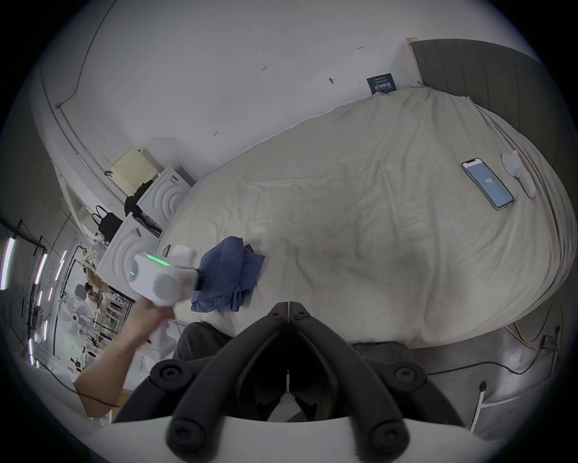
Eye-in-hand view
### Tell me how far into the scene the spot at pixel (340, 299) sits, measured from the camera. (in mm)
254 mm

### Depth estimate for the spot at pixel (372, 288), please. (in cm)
23.7 cm

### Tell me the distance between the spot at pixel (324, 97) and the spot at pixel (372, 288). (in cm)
116.8 cm

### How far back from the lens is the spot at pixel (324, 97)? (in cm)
88.3 cm

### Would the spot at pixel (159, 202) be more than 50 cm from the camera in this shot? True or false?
true

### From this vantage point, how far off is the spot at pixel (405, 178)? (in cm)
31.0 cm

